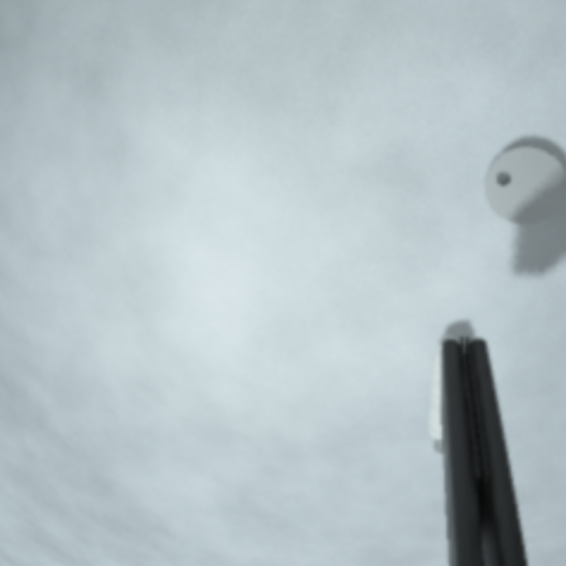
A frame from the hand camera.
### Need depth of the key at 550,192 from the camera.
11.1 cm

### I want to know how far the spot at pixel 3,454 is from the camera.
29.1 cm

### What is the depth value of the spot at pixel 113,366?
19.8 cm

### I need to know: is the spot at pixel 509,39 nearer the camera than the spot at pixel 371,208 is?
yes

### So how far away from us is the spot at pixel 82,514 in this picture?
29.7 cm

### In terms of depth, which comes first from the camera: the spot at pixel 34,450 or the spot at pixel 94,223?
the spot at pixel 94,223

### Not the pixel distance, the real one: how far is the spot at pixel 34,450 from the spot at pixel 82,514?
6.2 cm

